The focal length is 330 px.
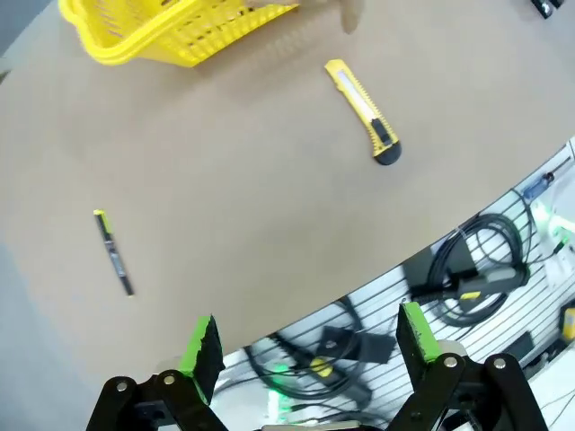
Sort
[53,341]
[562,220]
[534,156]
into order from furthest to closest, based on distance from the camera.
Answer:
[562,220]
[53,341]
[534,156]

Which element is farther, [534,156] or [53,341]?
[53,341]

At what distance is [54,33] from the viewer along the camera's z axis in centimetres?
36.0

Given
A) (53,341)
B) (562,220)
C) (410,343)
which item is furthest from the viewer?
(562,220)

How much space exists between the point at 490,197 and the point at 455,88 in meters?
0.158

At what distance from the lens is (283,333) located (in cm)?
58.3

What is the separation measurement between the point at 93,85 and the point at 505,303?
854mm

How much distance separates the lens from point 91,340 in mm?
448

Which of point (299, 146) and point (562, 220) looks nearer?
point (299, 146)

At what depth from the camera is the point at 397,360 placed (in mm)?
595

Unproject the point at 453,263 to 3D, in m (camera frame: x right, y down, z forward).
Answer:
(0.308, 0.085, 0.543)

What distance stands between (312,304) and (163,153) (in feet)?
0.917

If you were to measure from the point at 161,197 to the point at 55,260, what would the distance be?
0.751ft

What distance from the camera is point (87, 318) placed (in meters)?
0.441

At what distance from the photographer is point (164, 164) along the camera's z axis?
395mm

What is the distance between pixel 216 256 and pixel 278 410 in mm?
352

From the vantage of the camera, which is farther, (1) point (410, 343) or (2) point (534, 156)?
(2) point (534, 156)

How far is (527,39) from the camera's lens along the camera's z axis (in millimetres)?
346

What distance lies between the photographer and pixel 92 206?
408mm

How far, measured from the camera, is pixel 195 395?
86mm

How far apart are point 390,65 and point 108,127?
383 mm

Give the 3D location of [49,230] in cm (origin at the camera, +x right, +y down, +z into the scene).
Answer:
(-37.2, 2.0, 41.7)

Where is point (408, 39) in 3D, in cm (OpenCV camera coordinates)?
(15.9, -23.3, 35.9)
